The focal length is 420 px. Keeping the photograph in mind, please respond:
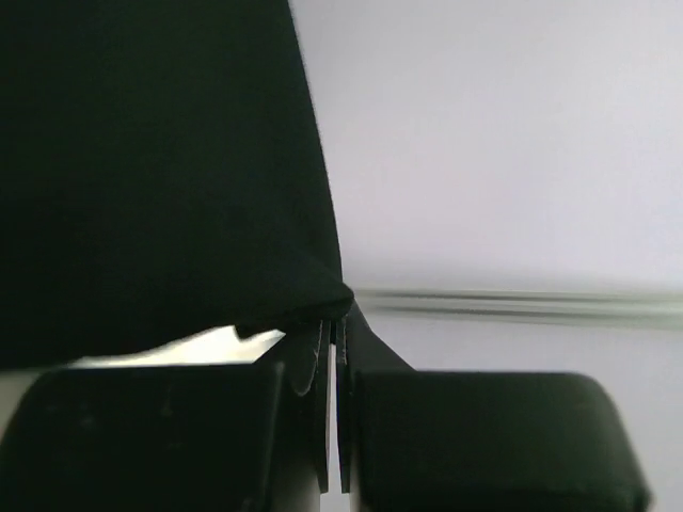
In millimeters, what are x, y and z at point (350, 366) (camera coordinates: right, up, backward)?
(2, -22, -84)

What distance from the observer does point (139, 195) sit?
0.125m

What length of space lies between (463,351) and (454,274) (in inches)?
4.44

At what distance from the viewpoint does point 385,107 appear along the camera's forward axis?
1.629 ft

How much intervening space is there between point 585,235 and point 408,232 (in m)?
0.218

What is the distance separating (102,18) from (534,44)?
0.409 m

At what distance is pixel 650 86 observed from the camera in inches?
15.43

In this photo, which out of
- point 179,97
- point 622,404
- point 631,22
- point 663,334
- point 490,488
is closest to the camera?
point 490,488

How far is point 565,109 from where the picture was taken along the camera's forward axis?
0.427 meters

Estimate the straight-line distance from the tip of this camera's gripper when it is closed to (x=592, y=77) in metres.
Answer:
0.402

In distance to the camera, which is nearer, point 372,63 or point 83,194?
point 83,194

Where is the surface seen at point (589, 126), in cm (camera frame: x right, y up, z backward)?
(25.5, 13.4, -42.8)

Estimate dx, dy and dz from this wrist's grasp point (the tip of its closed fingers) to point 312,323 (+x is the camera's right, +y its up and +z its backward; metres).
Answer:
(-0.005, 0.000, 0.037)

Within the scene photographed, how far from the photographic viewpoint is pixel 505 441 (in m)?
0.031

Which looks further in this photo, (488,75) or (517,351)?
(517,351)

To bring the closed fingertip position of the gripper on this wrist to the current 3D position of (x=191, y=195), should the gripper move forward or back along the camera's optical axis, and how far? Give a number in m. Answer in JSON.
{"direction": "back", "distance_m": 0.025}

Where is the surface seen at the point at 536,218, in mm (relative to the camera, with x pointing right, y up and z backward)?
(235, 46, -505)

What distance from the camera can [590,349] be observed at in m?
0.497

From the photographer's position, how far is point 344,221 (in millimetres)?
616

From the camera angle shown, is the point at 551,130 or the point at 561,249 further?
the point at 561,249

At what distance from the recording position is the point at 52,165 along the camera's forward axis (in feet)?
0.405

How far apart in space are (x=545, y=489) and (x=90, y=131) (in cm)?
14.0

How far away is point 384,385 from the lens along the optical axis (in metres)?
0.034

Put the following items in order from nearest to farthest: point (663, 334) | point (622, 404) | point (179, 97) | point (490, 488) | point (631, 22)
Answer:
point (490, 488) → point (179, 97) → point (631, 22) → point (622, 404) → point (663, 334)

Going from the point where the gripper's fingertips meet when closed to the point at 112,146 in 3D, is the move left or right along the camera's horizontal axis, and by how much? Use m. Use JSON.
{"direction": "left", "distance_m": 0.066}

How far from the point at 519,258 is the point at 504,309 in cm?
7.4

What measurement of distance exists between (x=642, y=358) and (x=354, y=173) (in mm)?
410
